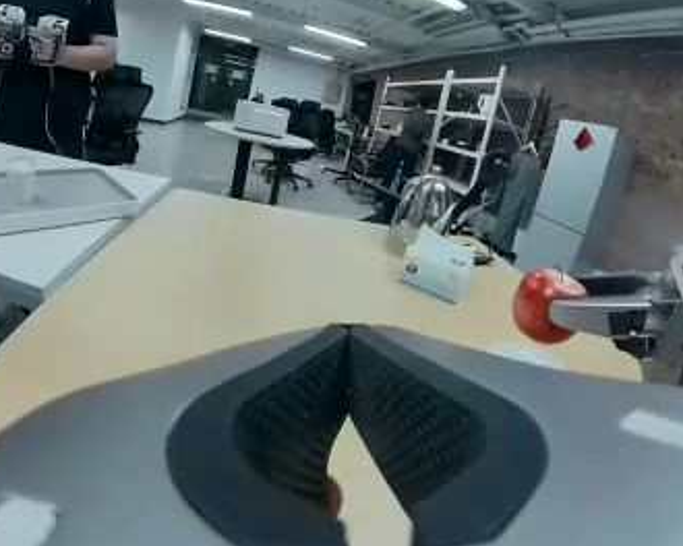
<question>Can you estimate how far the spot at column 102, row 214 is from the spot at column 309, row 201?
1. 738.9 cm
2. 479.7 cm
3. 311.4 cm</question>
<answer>3</answer>
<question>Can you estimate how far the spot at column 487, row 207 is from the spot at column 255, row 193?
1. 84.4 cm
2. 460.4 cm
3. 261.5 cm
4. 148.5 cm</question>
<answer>3</answer>
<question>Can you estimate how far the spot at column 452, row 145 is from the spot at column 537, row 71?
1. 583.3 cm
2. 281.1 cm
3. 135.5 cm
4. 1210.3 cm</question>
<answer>3</answer>
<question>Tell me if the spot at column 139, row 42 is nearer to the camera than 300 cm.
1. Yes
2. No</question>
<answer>2</answer>
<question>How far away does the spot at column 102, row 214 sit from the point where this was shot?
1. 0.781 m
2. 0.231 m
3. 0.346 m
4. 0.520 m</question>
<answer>4</answer>
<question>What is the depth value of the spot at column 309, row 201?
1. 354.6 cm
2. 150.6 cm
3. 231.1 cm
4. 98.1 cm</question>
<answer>1</answer>
